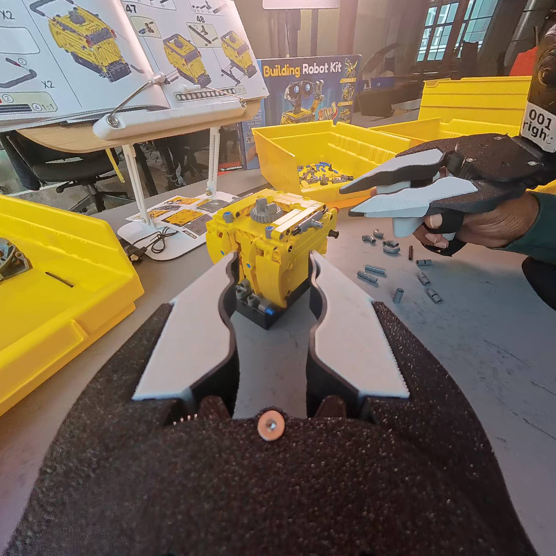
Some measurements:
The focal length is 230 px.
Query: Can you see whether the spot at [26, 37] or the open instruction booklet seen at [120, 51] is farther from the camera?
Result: the open instruction booklet seen at [120, 51]
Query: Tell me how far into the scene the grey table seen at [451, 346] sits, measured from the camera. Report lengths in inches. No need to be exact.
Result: 8 inches
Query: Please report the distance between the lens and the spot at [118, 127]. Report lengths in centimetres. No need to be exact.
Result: 24 centimetres
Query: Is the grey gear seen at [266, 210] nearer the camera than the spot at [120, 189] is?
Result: yes
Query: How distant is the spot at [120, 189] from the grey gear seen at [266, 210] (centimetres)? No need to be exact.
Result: 299 centimetres
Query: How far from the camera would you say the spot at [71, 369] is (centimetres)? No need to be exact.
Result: 21 centimetres
